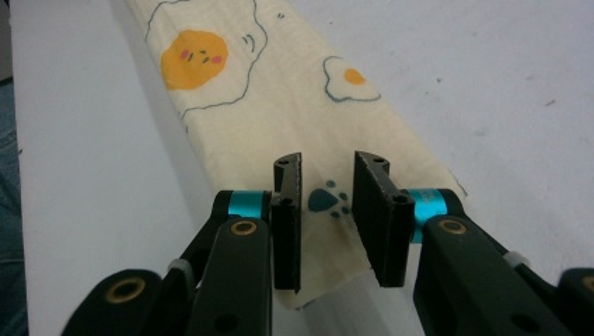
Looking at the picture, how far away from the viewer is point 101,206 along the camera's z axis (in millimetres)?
137

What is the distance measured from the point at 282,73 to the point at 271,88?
0.011 meters

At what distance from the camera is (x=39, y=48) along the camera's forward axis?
206 mm

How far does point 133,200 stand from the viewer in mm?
135

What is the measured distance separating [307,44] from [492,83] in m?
0.090

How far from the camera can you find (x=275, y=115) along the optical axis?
0.137 meters

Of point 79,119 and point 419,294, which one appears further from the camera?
point 79,119

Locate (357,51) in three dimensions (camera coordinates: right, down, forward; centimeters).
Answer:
(3.1, -6.0, 15.6)

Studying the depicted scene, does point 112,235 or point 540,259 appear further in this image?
point 112,235

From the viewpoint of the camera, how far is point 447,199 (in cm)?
7.6

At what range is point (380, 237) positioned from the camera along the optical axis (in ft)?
0.246

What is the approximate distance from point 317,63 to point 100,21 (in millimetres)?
167

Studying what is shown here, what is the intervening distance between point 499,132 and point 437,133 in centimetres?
2.4

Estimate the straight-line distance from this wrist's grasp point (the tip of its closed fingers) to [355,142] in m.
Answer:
0.021

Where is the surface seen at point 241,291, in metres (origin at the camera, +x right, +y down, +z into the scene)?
(-0.009, 0.020, 0.049)

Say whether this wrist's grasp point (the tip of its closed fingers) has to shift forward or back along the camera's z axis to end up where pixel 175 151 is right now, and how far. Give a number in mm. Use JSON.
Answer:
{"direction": "forward", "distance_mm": 31}

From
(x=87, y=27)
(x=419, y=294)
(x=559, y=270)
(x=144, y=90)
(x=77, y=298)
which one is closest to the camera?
(x=419, y=294)

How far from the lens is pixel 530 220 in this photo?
0.105 meters

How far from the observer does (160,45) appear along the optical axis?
178mm

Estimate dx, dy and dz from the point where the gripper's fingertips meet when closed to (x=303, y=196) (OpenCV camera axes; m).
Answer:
(-0.007, 0.004, -0.007)

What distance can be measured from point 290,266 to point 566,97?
5.30 inches

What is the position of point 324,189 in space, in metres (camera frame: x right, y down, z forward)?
(0.010, 0.008, 0.107)

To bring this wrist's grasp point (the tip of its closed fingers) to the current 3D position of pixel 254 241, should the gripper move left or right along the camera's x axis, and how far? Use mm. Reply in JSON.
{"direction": "left", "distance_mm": 17}

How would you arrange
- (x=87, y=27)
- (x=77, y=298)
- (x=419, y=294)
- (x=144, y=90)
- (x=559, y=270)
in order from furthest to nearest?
(x=87, y=27) → (x=144, y=90) → (x=77, y=298) → (x=559, y=270) → (x=419, y=294)

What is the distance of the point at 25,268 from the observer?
129 millimetres

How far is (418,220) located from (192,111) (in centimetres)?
11.9
